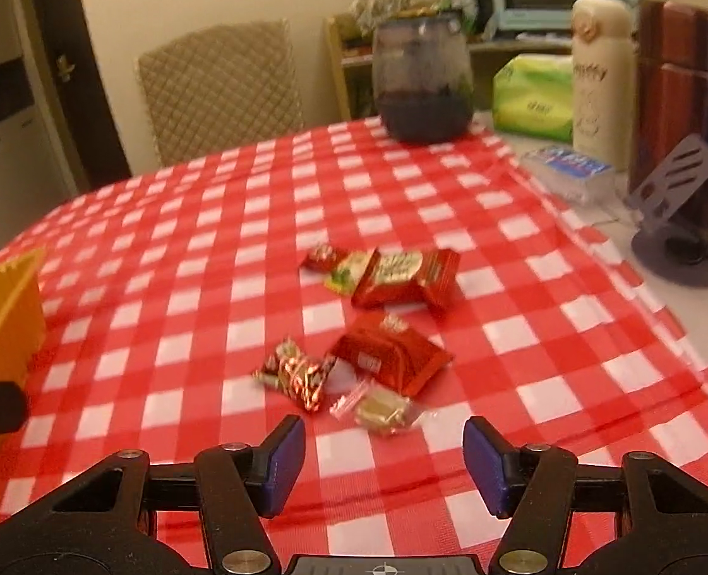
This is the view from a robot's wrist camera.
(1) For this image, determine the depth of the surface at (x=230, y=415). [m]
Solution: Somewhere near 0.266 m.
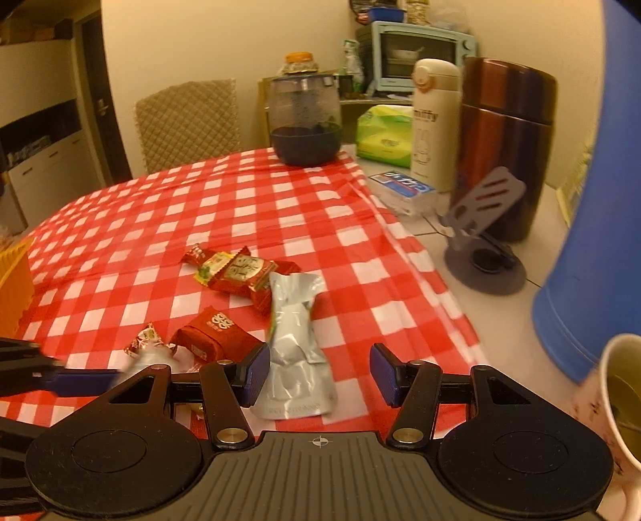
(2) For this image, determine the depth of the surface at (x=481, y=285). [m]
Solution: Somewhere near 0.246 m.
